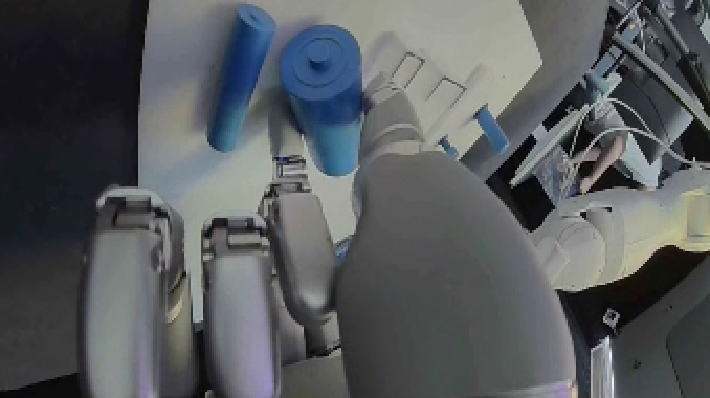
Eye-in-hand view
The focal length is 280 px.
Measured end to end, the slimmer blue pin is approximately 49 millimeters.
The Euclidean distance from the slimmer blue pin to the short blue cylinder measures 33 millimeters.
